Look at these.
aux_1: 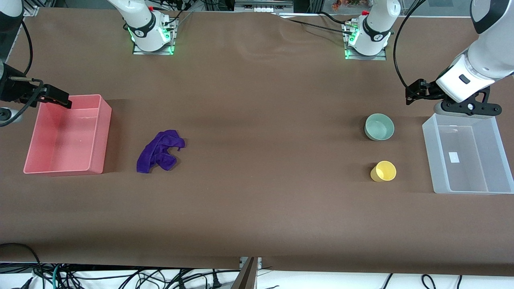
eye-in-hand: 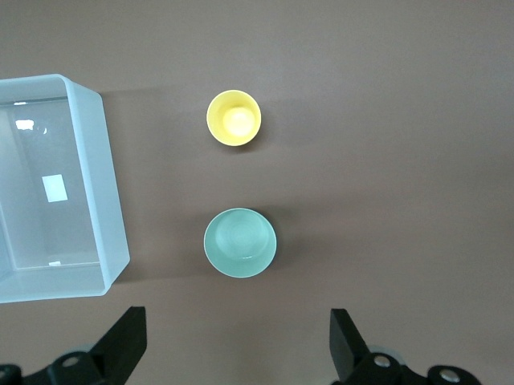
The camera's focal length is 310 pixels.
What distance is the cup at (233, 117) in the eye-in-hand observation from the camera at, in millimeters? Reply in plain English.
It's roughly 511mm from the lens.
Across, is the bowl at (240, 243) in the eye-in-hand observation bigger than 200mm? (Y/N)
N
